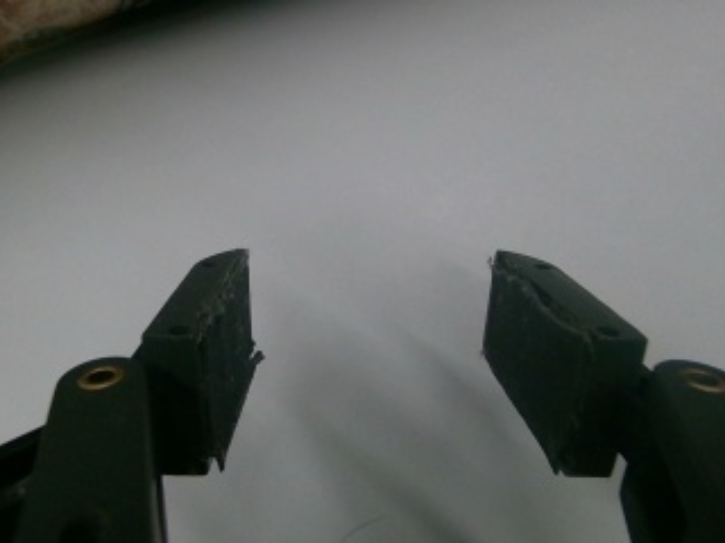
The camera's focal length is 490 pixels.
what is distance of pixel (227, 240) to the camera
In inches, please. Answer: Estimated at 5 inches.
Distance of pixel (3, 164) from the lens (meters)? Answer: The camera is 0.17 meters from pixel (3, 164).
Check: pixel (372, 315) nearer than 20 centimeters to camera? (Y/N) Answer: Y.
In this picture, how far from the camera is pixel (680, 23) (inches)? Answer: It's about 7 inches away.
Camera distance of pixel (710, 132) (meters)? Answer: Somewhere near 0.16 meters.
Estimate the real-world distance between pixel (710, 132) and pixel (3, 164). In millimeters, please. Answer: I get 234 millimeters.
